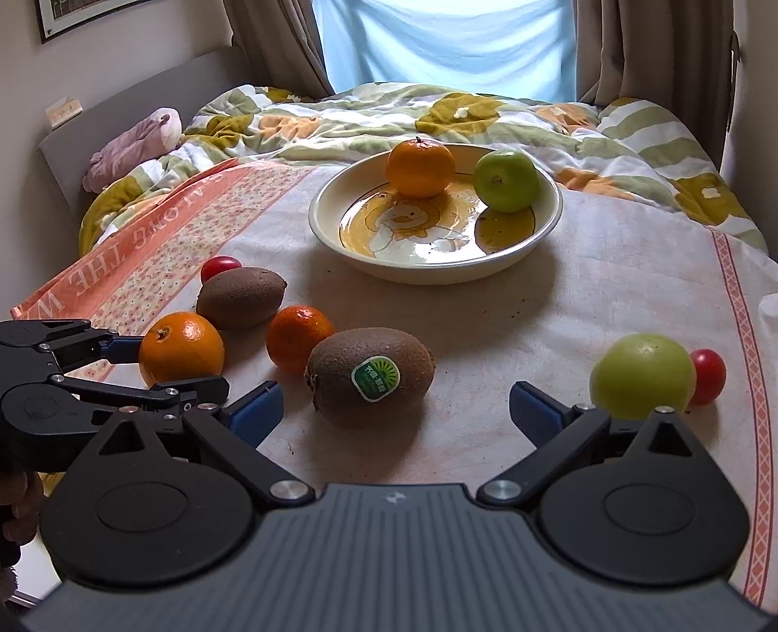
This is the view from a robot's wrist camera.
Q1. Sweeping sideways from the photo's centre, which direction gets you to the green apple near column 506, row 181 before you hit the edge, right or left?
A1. right

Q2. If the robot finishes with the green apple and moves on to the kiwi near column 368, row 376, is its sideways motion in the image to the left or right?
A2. left

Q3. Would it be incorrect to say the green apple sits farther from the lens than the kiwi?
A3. no

